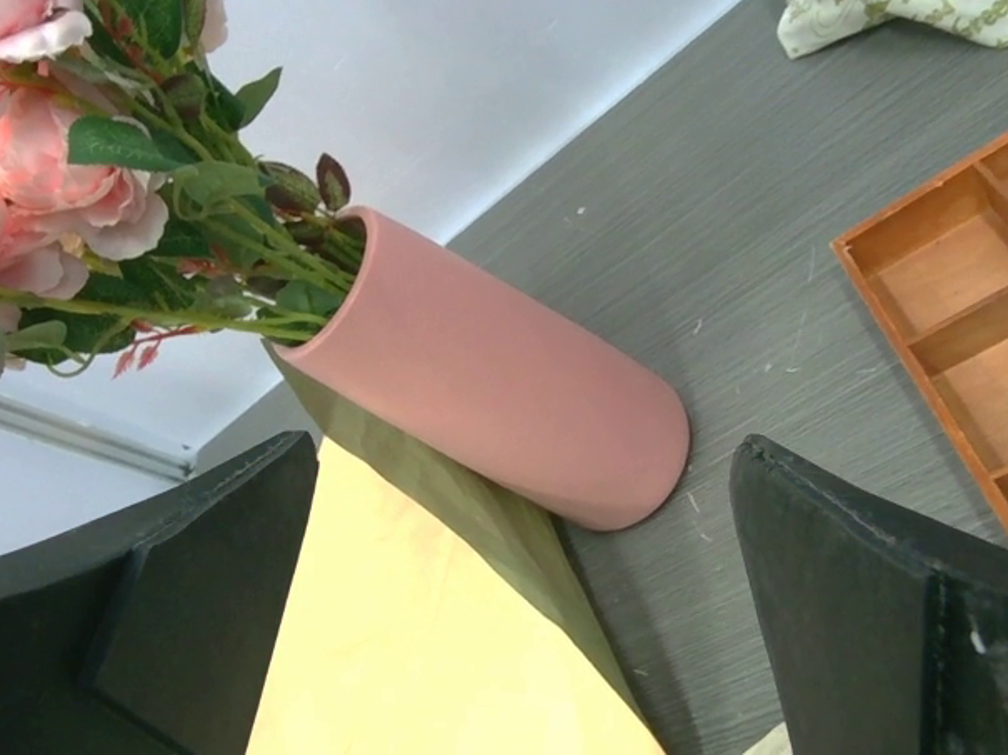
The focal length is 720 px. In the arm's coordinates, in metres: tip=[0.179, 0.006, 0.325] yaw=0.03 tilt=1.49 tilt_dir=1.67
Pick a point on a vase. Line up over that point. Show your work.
Vase: at (444, 350)
Spot straight below the gripper: (945, 669)
Offset right in the picture ≈ -0.138 m
Offset up in the picture ≈ 0.139 m
Picture right, in the arm's axes = (cos(yaw), sin(yaw)) = (cos(0.03), sin(0.03)) = (1.000, 0.030)
Picture up, in the arm's axes = (-sin(yaw), cos(yaw)) = (-0.030, 1.000)
Move = offset right × picture right + offset up × picture up = -0.138 × (1.000, 0.030) + 0.139 × (-0.030, 1.000) = (-0.142, 0.135) m
Goal = tip + move = (0.179, 0.006) + (-0.142, 0.135) = (0.037, 0.141) m
Distance to move = √((-0.142)² + 0.135²) = 0.196 m
Lined up to begin with (within 0.02 m)? 0.196 ≥ 0.02, so no
